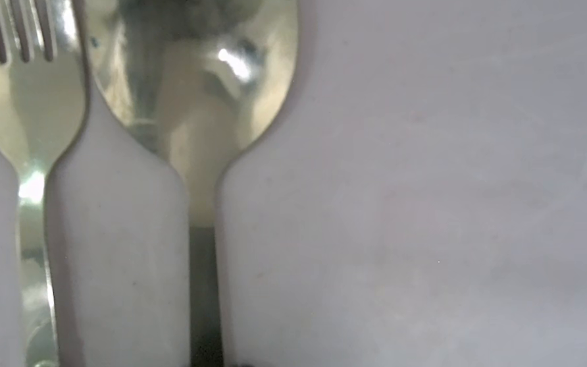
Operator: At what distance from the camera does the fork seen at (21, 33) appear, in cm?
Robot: 7.7 cm
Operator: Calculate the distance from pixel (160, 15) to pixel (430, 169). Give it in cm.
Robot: 6.0 cm
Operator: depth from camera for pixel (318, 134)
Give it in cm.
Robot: 9.1 cm
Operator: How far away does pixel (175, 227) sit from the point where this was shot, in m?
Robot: 0.092 m
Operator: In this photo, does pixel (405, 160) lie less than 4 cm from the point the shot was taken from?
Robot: Nope
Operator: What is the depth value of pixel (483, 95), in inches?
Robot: 3.6 in
